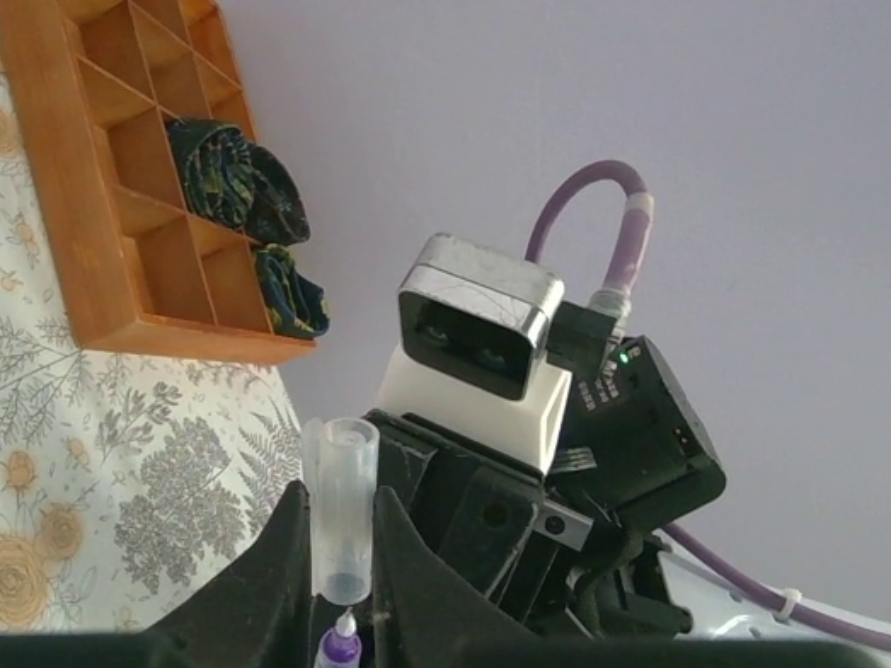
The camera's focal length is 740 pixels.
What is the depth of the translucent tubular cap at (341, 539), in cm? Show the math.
True span: about 3.6 cm
Edge pixels: (341, 420), (341, 604)
Span in pixels = 604 - 420 = 184 px
Distance = focal length * true span / span in pixels = 740 * 3.6 / 184 = 14.5 cm
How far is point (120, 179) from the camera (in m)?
0.523
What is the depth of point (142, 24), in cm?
54.1
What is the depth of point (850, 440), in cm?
64.4
